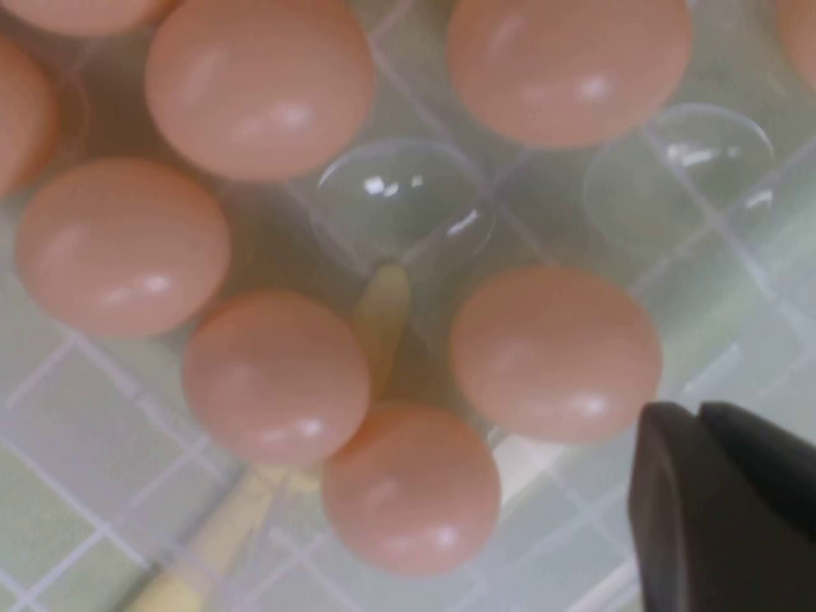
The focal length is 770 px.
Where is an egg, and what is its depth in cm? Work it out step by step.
Position in the image: (553, 73)
Edge pixels: (450, 73), (681, 73)
Span in pixels = 681 − 450 = 231 px
Real span ≈ 5.2 cm
Depth = focal length × real span ÷ span in pixels = 770 × 5.2 ÷ 231 = 17.3 cm
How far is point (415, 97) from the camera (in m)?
0.21
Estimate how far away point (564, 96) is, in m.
0.17
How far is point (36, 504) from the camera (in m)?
0.25
